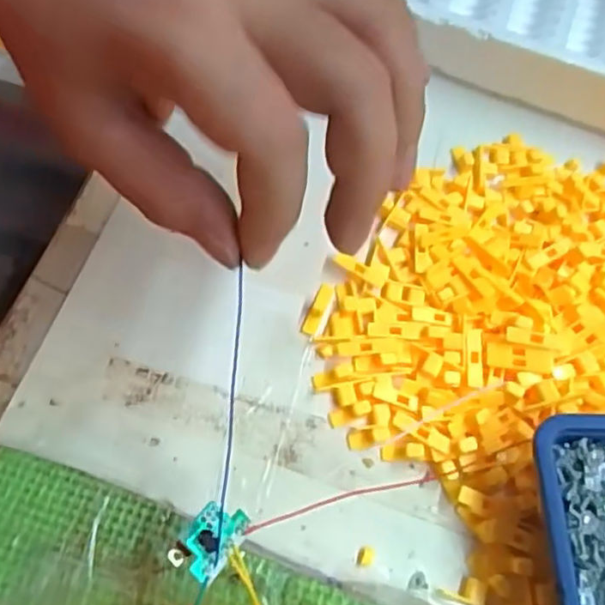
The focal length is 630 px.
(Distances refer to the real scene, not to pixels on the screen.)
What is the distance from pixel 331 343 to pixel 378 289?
34 millimetres

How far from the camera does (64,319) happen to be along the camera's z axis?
0.287m

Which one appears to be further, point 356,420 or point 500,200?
point 500,200

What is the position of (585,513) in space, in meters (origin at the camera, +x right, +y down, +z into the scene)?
(0.099, 0.073, 0.237)

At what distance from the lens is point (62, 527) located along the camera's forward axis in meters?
0.244

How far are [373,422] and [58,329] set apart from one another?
146 millimetres

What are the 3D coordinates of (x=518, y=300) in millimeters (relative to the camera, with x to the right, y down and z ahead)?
(97, -2, 290)

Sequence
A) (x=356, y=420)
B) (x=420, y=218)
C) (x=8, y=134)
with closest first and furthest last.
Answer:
(x=356, y=420)
(x=420, y=218)
(x=8, y=134)

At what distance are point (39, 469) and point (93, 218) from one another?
0.121 m

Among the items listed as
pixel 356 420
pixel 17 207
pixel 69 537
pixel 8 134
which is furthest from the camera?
pixel 17 207

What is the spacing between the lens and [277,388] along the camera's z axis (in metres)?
0.282

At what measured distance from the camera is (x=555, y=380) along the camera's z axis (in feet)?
0.897

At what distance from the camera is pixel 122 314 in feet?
0.960

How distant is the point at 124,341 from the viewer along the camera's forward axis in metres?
0.288

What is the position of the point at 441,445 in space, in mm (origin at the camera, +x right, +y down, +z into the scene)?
(57, 58, 272)

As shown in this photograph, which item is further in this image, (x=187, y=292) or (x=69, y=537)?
(x=187, y=292)

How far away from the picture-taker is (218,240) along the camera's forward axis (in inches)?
7.12

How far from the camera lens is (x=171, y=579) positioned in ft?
0.796

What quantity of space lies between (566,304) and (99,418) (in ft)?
0.693

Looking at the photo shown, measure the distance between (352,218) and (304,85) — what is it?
42 millimetres

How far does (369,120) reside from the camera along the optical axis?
15.8 cm

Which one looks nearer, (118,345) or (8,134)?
(118,345)
